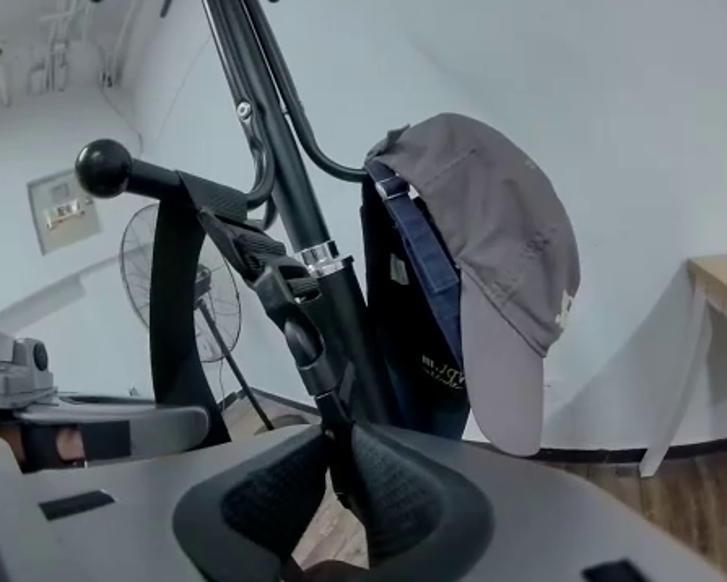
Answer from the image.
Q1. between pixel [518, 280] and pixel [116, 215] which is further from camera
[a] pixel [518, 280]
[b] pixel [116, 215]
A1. b

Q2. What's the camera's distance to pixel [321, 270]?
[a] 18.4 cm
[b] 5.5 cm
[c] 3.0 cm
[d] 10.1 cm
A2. a

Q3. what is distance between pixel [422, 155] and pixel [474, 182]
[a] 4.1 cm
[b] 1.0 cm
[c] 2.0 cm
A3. a

